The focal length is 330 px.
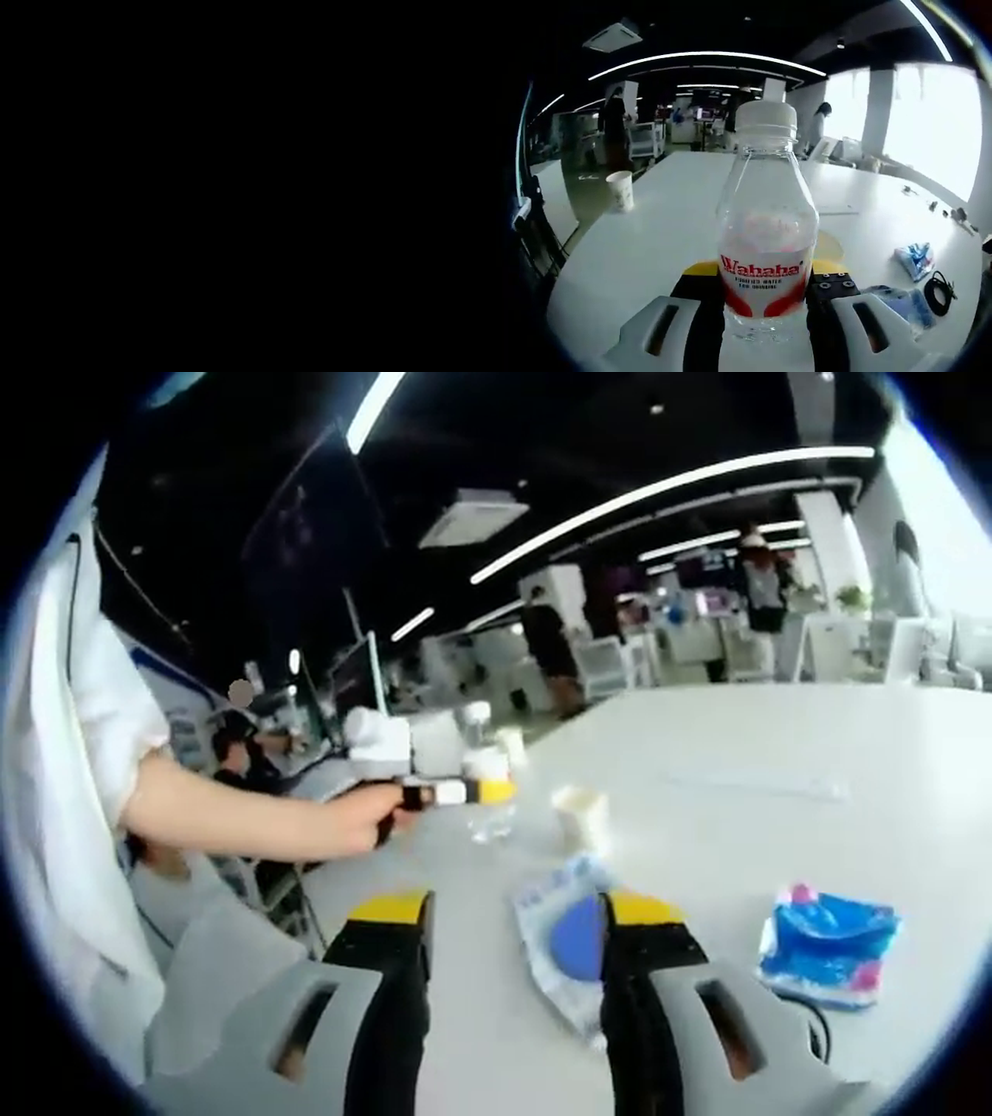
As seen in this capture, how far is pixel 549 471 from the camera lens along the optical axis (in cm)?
233.2

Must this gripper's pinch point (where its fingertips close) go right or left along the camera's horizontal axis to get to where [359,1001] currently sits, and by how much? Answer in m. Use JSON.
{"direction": "left", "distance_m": 0.041}

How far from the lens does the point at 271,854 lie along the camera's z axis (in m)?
0.25

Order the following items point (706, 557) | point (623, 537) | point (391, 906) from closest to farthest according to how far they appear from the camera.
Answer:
point (391, 906) < point (706, 557) < point (623, 537)

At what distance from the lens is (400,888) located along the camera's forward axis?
1.449 ft

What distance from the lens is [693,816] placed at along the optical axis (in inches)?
15.09

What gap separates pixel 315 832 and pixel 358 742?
10.1cm

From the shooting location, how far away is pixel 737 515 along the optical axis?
3062mm

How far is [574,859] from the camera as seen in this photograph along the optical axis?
0.35 metres

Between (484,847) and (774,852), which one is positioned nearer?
(774,852)

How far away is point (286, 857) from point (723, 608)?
12.166 feet

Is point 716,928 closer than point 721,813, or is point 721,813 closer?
point 716,928

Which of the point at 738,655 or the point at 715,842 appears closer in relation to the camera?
the point at 715,842

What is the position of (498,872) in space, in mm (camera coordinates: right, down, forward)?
(-18, 165, 416)

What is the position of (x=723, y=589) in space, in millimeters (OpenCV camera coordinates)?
(2118, -1606, 2500)

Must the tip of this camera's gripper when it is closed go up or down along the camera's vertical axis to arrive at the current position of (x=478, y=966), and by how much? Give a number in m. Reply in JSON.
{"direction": "down", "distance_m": 0.160}

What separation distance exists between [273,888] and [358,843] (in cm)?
141.6

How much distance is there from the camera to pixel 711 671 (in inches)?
135.22

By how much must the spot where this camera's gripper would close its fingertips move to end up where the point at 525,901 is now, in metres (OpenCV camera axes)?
(0.005, 0.113, 0.210)

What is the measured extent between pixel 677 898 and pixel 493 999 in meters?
0.20

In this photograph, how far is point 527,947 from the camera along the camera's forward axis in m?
0.27

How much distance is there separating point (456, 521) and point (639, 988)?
3.48 meters

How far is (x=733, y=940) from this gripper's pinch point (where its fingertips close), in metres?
0.22

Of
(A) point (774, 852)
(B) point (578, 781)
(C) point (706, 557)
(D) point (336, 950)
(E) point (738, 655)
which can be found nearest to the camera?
(D) point (336, 950)

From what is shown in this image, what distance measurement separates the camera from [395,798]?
0.32 meters

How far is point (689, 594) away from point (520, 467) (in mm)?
2145

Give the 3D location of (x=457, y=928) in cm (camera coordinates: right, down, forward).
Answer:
(-6.1, 20.6, 33.3)
